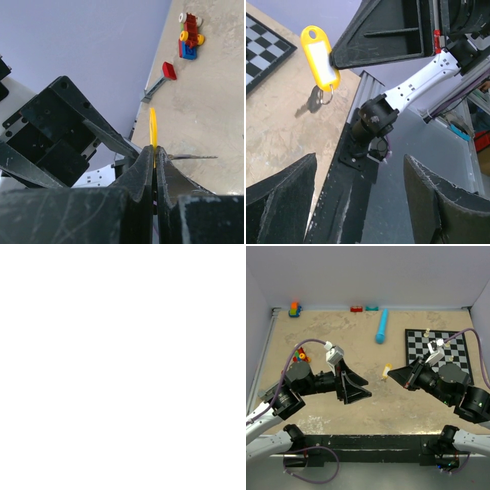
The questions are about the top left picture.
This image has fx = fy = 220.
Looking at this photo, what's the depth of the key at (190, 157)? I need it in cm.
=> approx. 55 cm
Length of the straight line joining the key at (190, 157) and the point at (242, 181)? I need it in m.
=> approx. 0.15 m
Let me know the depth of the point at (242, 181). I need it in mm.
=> approx. 412 mm
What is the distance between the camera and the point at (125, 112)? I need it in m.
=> approx. 0.85 m
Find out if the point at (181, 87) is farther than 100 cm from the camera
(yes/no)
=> no
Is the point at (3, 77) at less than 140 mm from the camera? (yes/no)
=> no
